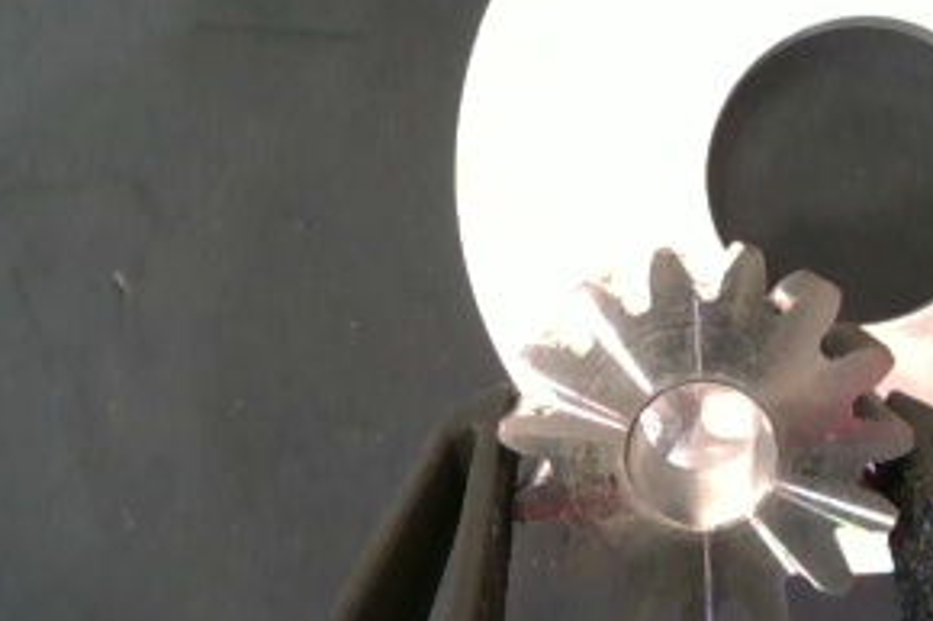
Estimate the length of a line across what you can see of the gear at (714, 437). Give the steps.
Actual size ≈ 3.5 cm
Endpoints: (610, 555), (839, 298)
Size in pixels = √((839 - 610)² + (555 - 298)²) = 344 px
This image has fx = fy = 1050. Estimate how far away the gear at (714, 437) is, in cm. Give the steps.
Distance = focal length · actual size / size in pixels = 1050 · 3.5 / 344 = 10.7 cm
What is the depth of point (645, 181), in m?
0.179
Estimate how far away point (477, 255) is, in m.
0.184
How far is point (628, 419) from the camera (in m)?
0.106
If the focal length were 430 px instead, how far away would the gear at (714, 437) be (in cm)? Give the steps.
Distance = focal length · actual size / size in pixels = 430 · 3.5 / 344 = 4.4 cm
